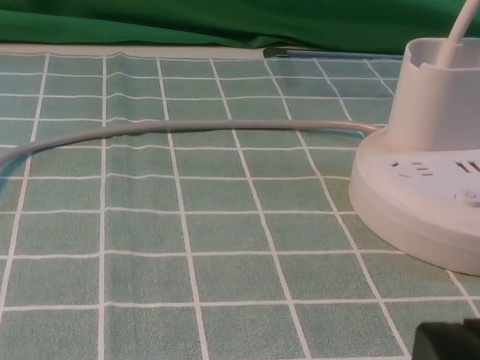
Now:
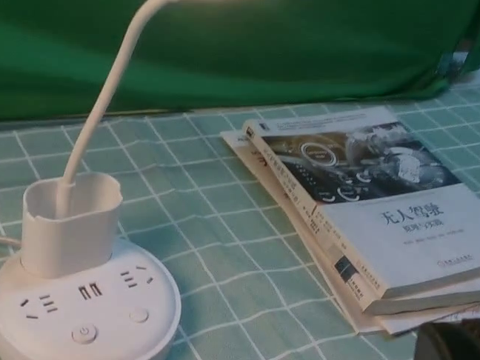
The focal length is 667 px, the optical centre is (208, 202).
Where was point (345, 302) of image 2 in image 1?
out of view
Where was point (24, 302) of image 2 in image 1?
[394, 164]
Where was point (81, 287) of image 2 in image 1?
[459, 163]
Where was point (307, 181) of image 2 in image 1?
out of view
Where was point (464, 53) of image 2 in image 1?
out of view
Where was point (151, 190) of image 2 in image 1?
out of view
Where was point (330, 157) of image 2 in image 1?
out of view
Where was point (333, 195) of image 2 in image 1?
out of view
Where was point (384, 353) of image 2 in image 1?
out of view
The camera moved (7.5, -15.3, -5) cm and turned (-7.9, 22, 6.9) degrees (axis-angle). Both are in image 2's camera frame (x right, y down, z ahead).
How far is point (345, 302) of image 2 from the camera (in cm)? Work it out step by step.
Match in image 1: out of view, so can't triangulate
Depth ≈ 55.6 cm
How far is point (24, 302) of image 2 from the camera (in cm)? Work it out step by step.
Match in image 1: (394, 164)
Lens distortion: small
With the camera's turn undone = (394, 164) rotated by (7.9, -22, -6.9) degrees = (123, 65)
Parallax in y = 65 − 302 = -237 px
Pixels from centre = 65 − 202 = -137 px
Depth = (focal length × move down − pixels from centre × move ahead) / parallax = (667 × (-15.3) − (-137) × (-5)) / (-237) = (-10205.1 − 685) / (-237) = -10890.1 / (-237) = 45.9 cm
